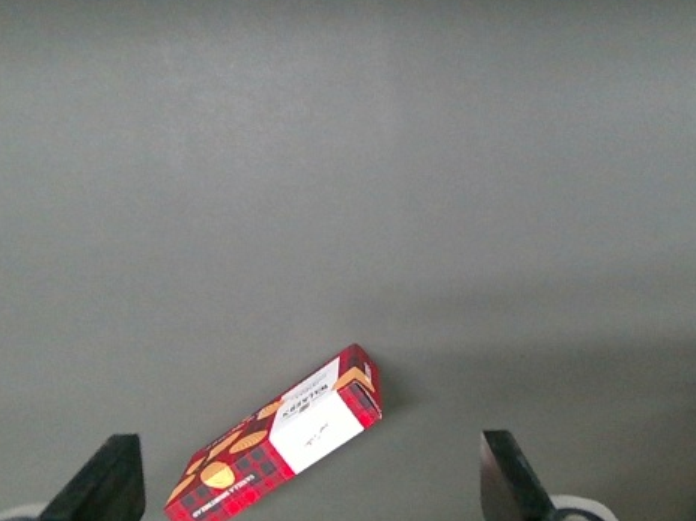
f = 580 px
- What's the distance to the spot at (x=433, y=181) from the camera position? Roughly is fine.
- About 54 centimeters
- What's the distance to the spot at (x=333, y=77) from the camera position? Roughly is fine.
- About 52 centimeters
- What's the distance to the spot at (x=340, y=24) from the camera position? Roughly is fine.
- About 52 centimeters
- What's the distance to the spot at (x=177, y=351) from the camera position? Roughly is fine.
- About 57 centimeters
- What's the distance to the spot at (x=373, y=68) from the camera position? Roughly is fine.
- About 52 centimeters
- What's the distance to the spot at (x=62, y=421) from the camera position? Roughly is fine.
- About 58 centimeters
